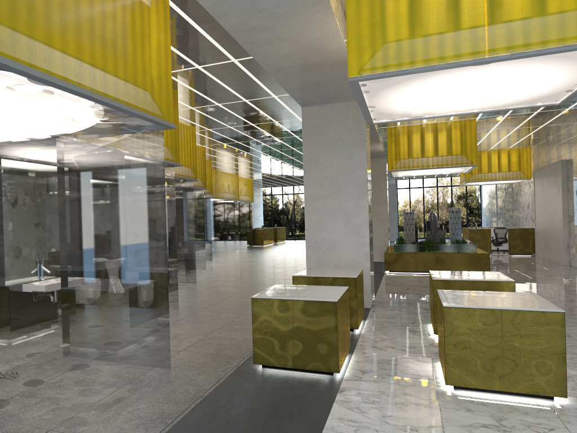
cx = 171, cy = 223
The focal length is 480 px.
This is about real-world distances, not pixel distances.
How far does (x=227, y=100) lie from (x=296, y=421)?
10497 millimetres

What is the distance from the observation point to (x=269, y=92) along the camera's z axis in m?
13.6

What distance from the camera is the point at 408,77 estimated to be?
20.5ft

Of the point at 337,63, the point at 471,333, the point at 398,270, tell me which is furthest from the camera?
the point at 398,270

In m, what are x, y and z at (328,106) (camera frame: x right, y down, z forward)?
(4.18, -3.10, 12.75)

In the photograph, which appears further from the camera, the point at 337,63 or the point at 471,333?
the point at 337,63

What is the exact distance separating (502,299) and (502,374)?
43.5 inches

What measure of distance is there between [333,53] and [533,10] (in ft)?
12.1

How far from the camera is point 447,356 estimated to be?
6.35 meters

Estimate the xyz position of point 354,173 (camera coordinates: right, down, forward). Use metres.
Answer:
(4.75, -1.31, 12.51)

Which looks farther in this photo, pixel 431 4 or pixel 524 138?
pixel 524 138

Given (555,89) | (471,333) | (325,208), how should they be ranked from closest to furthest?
(471,333) < (555,89) < (325,208)

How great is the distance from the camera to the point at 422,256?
19.1m

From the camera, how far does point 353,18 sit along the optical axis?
6236 mm

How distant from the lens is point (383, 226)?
81.5ft

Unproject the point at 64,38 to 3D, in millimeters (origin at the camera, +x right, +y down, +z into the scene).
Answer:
(-1174, -2042, 5305)

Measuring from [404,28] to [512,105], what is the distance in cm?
356

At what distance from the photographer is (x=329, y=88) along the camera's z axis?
1118 centimetres

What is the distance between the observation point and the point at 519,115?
17570 mm

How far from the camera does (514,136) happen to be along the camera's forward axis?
22.5m

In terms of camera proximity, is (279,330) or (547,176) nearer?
(279,330)

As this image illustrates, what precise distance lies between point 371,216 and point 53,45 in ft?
35.0

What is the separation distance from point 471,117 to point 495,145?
9754 millimetres
